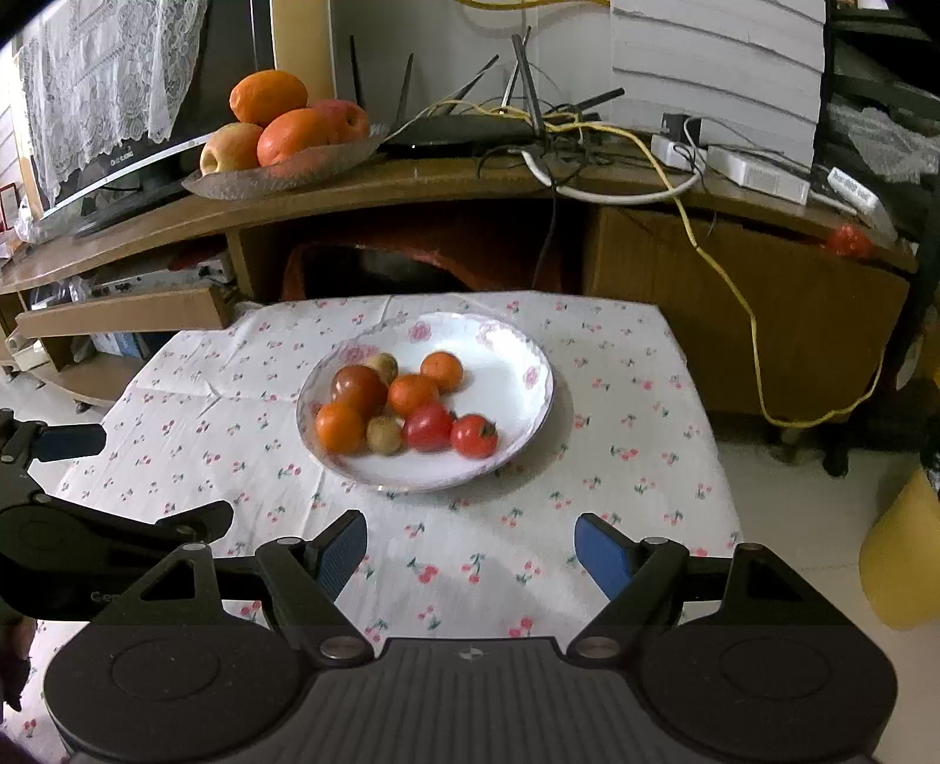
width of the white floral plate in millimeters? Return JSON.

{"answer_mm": 176}

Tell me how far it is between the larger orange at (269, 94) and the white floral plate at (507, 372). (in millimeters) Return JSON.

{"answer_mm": 399}

